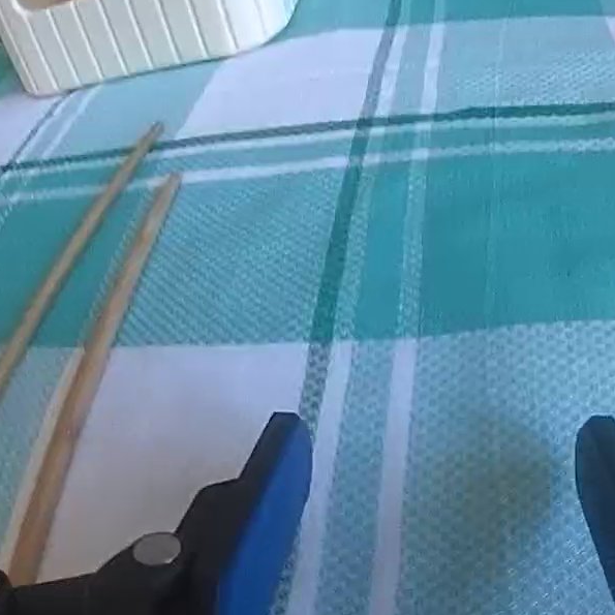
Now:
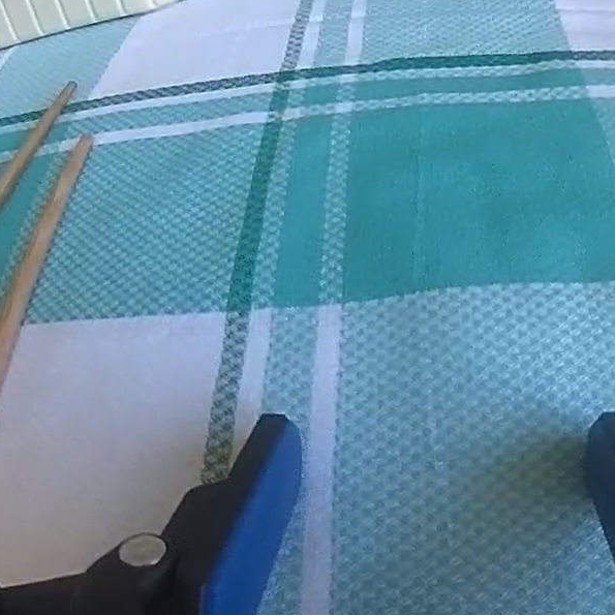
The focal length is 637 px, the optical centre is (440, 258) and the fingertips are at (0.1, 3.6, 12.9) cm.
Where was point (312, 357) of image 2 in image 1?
[389, 385]
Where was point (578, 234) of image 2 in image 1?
out of view
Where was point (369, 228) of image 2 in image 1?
[444, 269]
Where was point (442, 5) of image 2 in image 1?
[514, 55]
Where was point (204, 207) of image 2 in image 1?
[289, 245]
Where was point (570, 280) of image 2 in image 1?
out of view
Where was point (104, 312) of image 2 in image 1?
[194, 339]
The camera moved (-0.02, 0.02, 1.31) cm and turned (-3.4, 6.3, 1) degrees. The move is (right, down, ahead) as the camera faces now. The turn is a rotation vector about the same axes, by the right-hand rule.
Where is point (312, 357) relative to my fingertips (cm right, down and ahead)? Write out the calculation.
In image 1: (389, 385)
Lens distortion: small
Without the rotation = (389, 385) rotated by (3.4, -6.3, -1) degrees = (320, 349)
Shift in x = 320 − 312 = 8 px, too small to triangulate
Depth by eye ≈ 13.8 cm
Right of the camera = (x − centre x) × depth ÷ focal length = (312 − 440) × 13.8 ÷ 637 = -2.8 cm
Down from the camera = (y − centre y) × depth ÷ focal length = (357 − 258) × 13.8 ÷ 637 = 2.1 cm
From the fingertips = (right, down, depth) − fingertips = (-2.8, 2.1, 13.8) − (0.1, 3.6, 12.9) = (-2.9, -1.5, 0.9) cm
Would closing now pinch that exact spot? maybe
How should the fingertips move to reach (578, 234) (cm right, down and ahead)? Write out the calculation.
In image 1: out of view, so can't triangulate
Depth by eye ≈ 15.7 cm
Right of the camera = (x − centre x) × depth ÷ focal length = (578 − 440) × 15.7 ÷ 637 = 3.4 cm
Down from the camera = (y − centre y) × depth ÷ focal length = (234 − 258) × 15.7 ÷ 637 = -0.6 cm
From the fingertips = (right, down, depth) − fingertips = (3.4, -0.6, 15.7) − (0.1, 3.6, 12.9) = (3.3, -4.2, 2.8) cm
Would closing now pinch that exact spot? no
